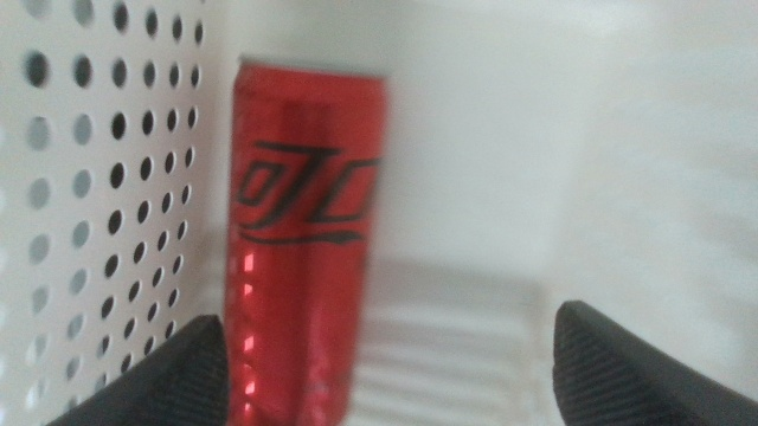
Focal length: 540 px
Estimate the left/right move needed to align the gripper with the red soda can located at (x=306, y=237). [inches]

Something like 1.2 in to the left.

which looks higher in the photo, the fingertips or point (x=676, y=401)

In the photo, the fingertips appear higher than point (x=676, y=401).

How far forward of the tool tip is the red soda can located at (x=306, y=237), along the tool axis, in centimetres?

Still 8.4 cm.

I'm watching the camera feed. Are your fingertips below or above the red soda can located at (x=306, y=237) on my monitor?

In the frame, the fingertips are below the red soda can located at (x=306, y=237).

